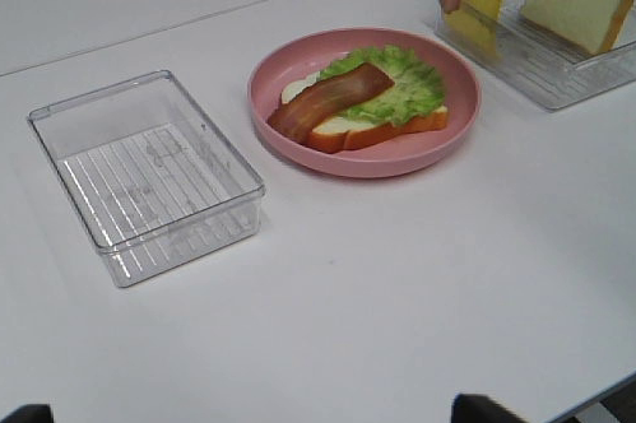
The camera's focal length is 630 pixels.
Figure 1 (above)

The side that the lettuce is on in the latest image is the right.
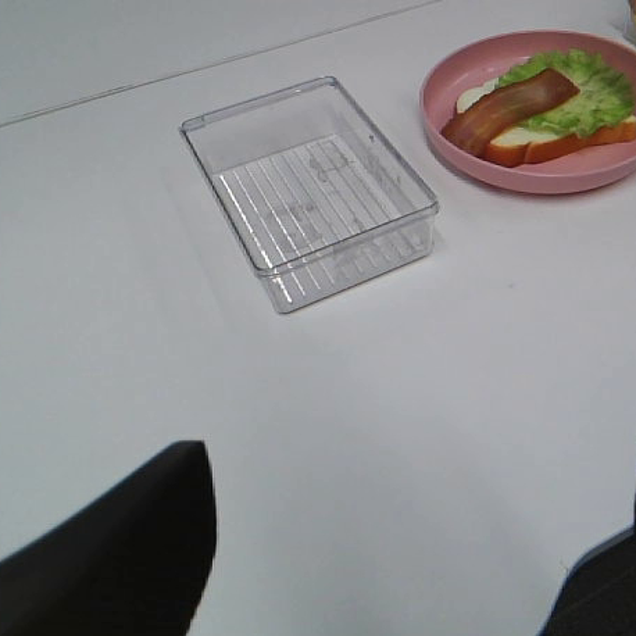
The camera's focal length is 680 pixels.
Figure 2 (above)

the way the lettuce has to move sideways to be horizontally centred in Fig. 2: left.
